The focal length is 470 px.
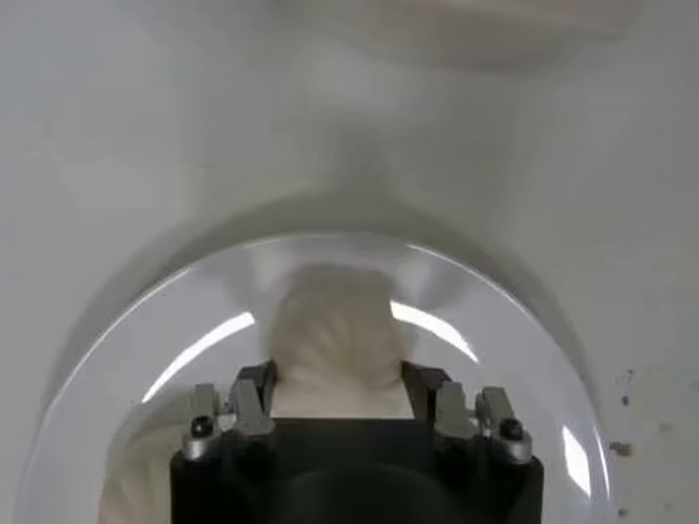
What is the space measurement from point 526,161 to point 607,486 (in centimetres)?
19.6

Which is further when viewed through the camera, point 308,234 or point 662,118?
point 662,118

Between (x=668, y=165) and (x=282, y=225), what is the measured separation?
9.45 inches

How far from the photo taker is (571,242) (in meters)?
0.291

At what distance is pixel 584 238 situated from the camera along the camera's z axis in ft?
0.958

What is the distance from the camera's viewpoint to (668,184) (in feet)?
0.993

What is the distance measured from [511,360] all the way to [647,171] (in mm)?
146

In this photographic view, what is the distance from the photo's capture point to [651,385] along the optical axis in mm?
297

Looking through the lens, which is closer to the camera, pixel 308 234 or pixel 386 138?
pixel 308 234

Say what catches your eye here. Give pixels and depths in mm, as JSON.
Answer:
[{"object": "plate", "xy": [143, 370], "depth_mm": 236}]

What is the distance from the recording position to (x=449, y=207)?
0.917ft

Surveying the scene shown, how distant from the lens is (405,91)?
0.276m

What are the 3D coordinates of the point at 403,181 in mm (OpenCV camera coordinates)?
(31, -46, 276)

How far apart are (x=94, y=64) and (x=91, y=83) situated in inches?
0.41

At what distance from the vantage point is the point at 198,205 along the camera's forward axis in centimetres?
25.8

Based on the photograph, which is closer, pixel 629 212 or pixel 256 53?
pixel 256 53

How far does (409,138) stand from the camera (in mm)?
277

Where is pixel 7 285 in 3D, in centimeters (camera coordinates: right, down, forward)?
(-18.5, 1.3, 24.2)
